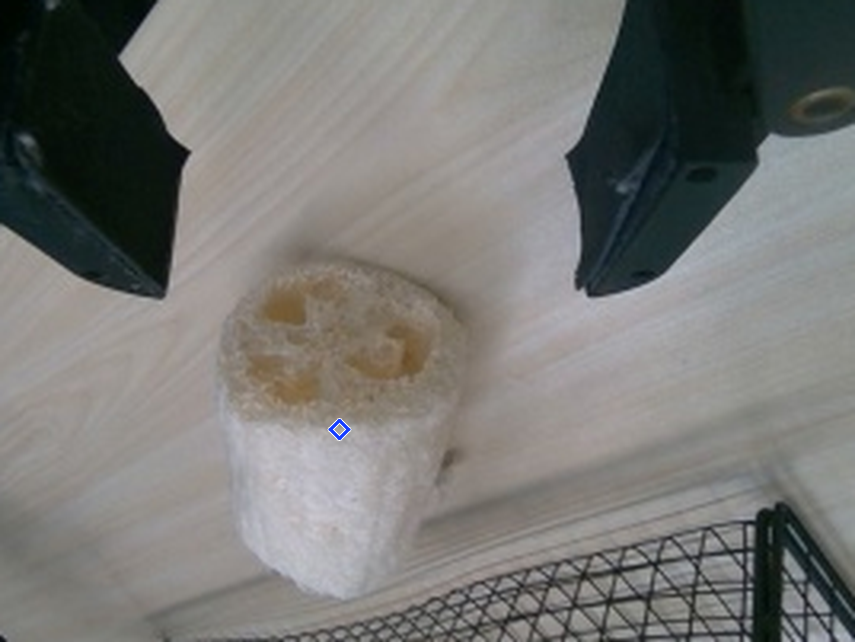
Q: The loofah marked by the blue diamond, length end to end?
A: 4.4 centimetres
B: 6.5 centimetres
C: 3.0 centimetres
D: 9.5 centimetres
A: D
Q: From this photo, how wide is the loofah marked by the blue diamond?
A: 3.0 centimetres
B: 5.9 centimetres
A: B
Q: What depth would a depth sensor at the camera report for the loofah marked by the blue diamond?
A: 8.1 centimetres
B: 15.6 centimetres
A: B
